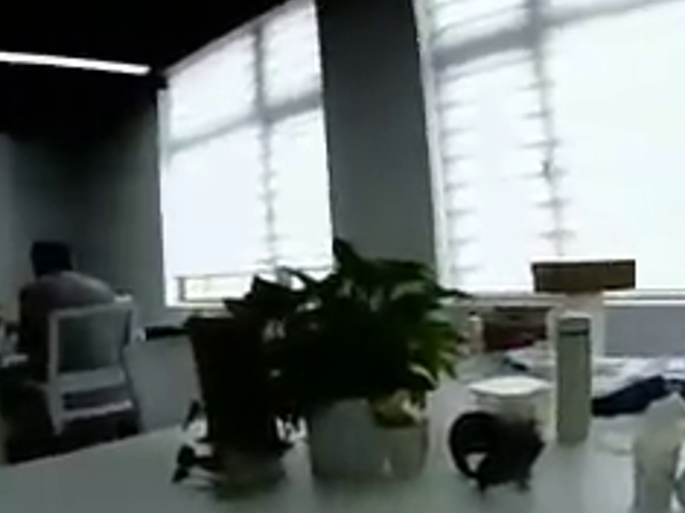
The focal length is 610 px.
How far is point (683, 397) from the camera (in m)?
1.091
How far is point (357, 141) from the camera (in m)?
2.933
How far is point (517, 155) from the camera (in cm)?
238.4
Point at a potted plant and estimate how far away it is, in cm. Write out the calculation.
Location: (359, 339)
Edge pixels: (331, 273), (421, 459)
Apparent size = sqrt((421 - 331)^2 + (459 - 273)^2) = 207 px
Physical size ≈ 31.6 cm
Depth = focal length * physical size / apparent size = 610 * 31.6 / 207 = 93.1 cm
